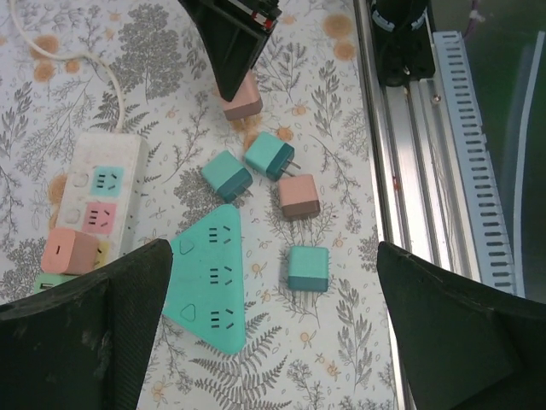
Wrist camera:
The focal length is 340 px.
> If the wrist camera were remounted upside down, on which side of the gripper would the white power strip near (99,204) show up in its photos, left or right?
right
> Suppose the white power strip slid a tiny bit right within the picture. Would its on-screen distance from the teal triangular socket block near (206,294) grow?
no
